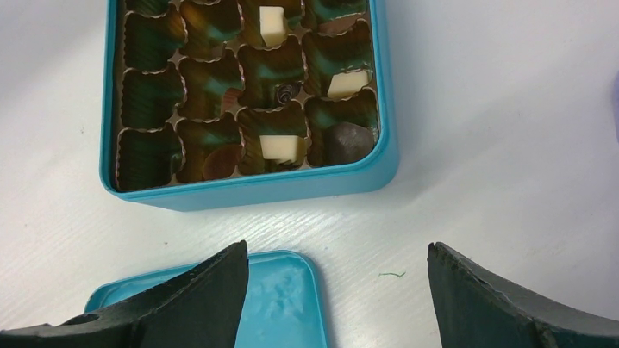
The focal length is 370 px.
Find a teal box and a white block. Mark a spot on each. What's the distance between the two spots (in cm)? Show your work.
Teal box: pixel (361, 177), depth ≈ 20.9 cm
White block: pixel (274, 27), depth ≈ 24.4 cm
Offset in the image plane ≈ 11.5 cm
Depth offset = 24.4 − 20.9 = 3.5 cm
Total distance = √(offset in the image plane² + depth offset²) = √(11.5² + 3.5²) = 12.0 cm
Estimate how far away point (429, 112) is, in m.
0.247
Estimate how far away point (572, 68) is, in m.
0.229
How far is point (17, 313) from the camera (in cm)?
30.7
